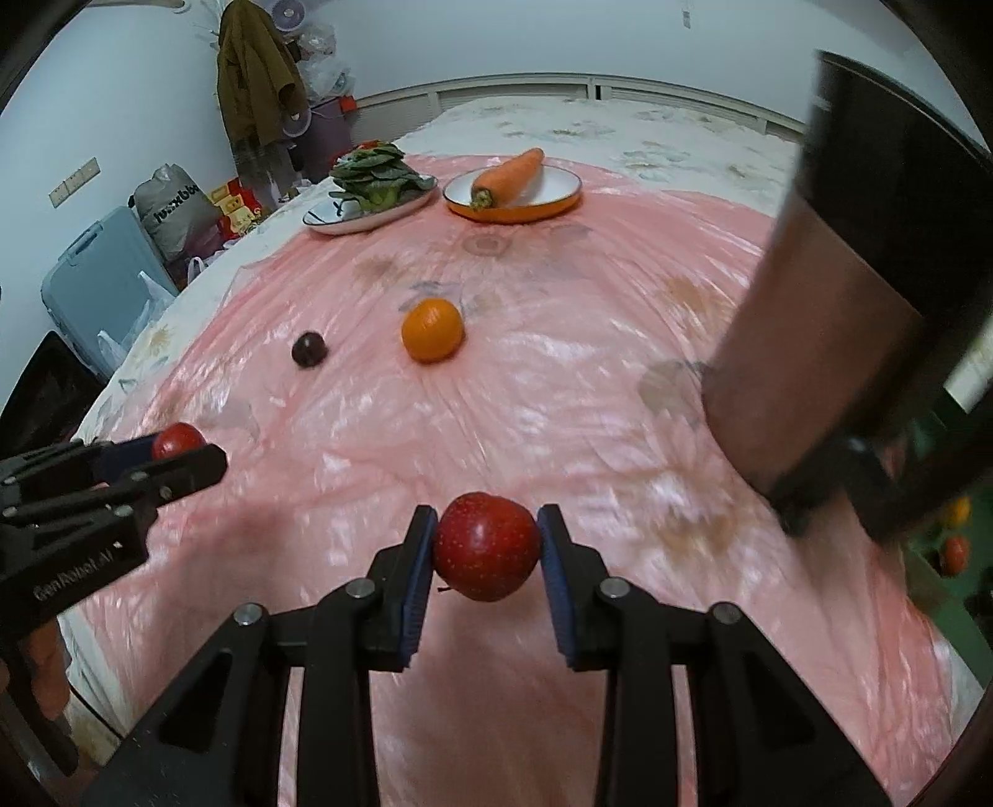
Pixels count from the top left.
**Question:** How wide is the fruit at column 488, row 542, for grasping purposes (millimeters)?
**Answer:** That'd be about 29 millimeters.

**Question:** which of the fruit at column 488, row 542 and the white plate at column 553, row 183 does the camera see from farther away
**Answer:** That would be the white plate.

